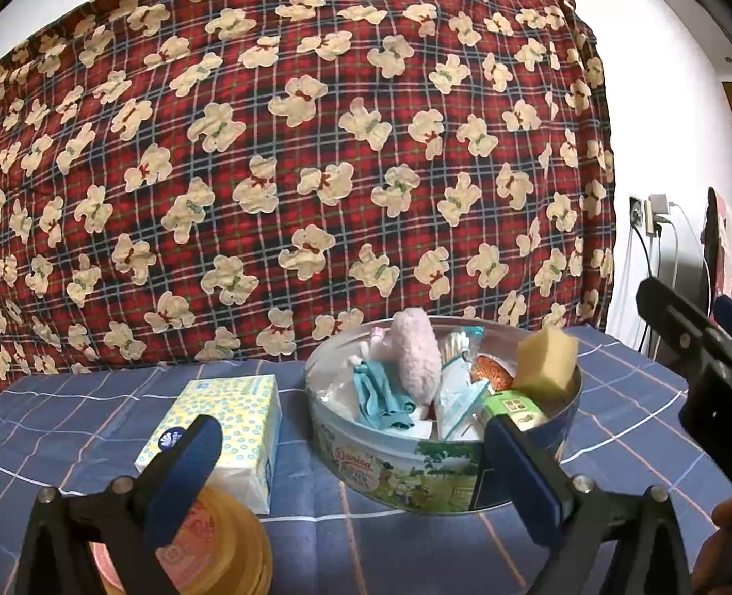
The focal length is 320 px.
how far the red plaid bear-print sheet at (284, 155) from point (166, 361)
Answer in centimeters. Close to 34.1 cm.
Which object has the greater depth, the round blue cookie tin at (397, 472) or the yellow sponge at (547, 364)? It's the yellow sponge.
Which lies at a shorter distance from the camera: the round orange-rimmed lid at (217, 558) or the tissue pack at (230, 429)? The round orange-rimmed lid, I think.
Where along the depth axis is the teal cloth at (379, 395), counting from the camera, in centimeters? Maybe 25.3 cm.
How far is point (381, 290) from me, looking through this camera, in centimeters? About 45.7 cm.
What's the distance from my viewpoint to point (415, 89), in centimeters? Point (415, 89) sits about 39.1 cm away.
